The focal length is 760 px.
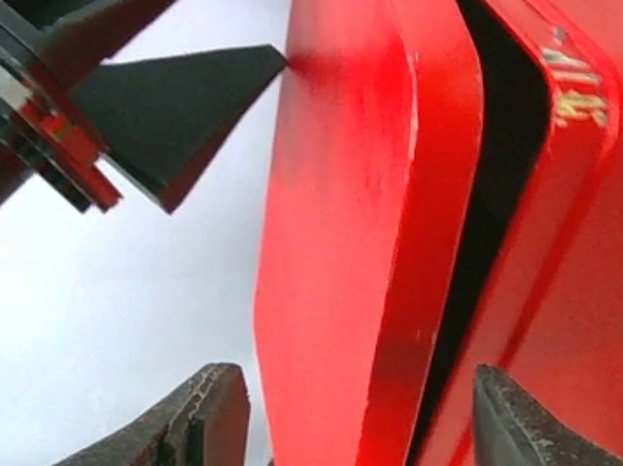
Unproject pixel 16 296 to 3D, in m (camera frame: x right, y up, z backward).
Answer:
(-0.228, -0.051, -0.613)

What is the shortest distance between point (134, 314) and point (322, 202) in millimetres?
462

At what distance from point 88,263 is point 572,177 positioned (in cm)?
53.1

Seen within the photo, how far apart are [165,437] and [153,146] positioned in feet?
0.72

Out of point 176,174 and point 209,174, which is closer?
point 176,174

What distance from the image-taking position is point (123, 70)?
1.053 ft

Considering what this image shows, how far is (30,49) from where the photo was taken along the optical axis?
20.9cm

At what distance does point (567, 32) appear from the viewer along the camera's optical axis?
140mm

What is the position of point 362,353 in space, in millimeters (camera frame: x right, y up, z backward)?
(11, -25, -155)

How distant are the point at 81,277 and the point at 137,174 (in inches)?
13.16

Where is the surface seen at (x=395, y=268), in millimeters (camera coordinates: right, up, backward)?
(15, -6, -133)

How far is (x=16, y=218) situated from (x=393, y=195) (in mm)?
506

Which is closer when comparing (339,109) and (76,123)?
(339,109)

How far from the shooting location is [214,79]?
0.32 meters

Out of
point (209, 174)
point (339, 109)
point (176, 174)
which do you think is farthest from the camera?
point (209, 174)

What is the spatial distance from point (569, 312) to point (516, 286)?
15mm

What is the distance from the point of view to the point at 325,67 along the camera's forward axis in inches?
8.47

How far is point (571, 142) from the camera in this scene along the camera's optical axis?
0.411ft

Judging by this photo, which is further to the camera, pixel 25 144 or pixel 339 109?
pixel 25 144

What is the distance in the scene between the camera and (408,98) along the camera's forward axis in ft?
0.41

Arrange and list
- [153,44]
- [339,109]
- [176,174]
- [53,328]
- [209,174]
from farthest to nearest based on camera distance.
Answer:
[53,328], [209,174], [153,44], [176,174], [339,109]

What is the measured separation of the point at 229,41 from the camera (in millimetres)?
547

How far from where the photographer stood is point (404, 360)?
145 mm
